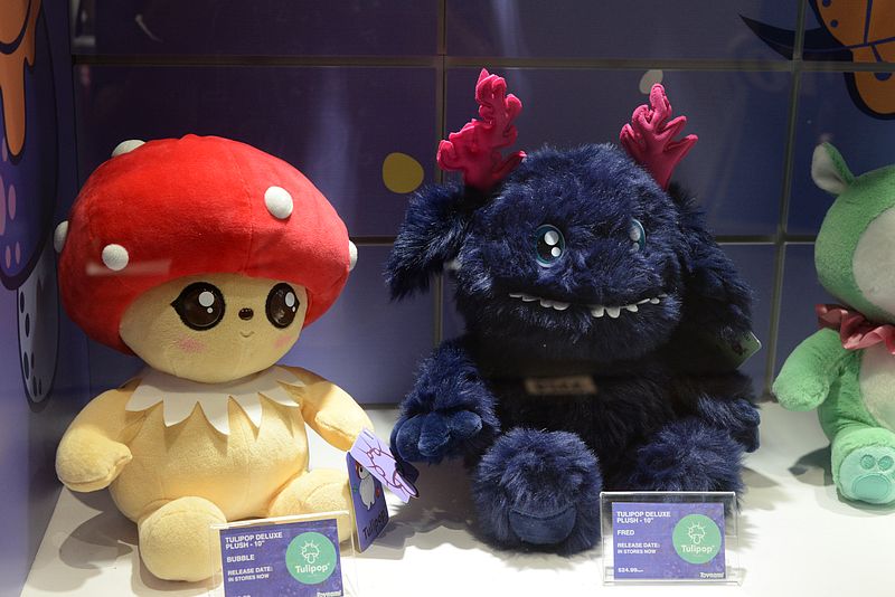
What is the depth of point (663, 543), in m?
0.74
